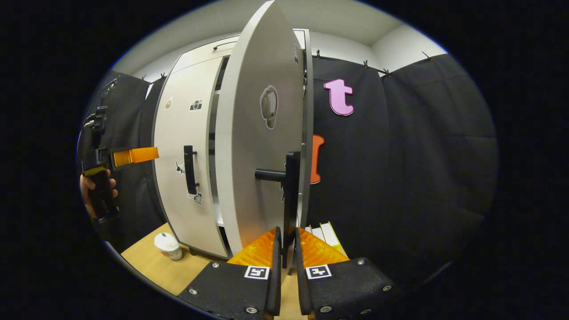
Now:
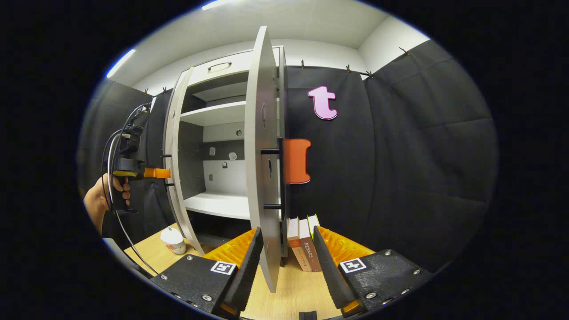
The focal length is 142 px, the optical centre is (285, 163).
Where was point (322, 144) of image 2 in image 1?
[336, 142]
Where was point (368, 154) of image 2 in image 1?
[382, 156]
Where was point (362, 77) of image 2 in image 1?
[380, 75]
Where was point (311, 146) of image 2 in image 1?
[324, 143]
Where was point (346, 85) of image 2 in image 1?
[364, 80]
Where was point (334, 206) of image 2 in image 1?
[342, 210]
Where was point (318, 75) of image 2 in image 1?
[334, 67]
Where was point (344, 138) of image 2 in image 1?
[359, 137]
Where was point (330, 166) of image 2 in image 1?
[343, 167]
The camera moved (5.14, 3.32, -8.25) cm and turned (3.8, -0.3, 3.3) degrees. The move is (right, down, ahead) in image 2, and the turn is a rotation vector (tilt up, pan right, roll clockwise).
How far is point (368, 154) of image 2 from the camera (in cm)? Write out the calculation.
In image 1: (382, 156)
Lens distortion: too large to triangulate
Depth by eye ≈ 76.8 cm
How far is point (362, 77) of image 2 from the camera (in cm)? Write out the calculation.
In image 1: (380, 75)
Lens distortion: too large to triangulate
Depth by eye ≈ 78.7 cm
